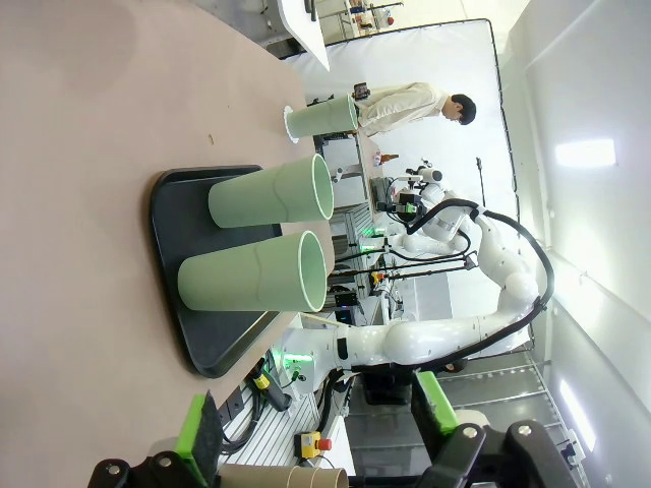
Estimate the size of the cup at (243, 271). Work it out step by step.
Real size ≈ 16.8 cm
Opposite edges: (179, 271), (326, 271)
Size in the image = 326 − 179 = 147 px
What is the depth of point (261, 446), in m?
0.800
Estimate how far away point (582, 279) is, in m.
2.971
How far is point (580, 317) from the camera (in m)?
3.019
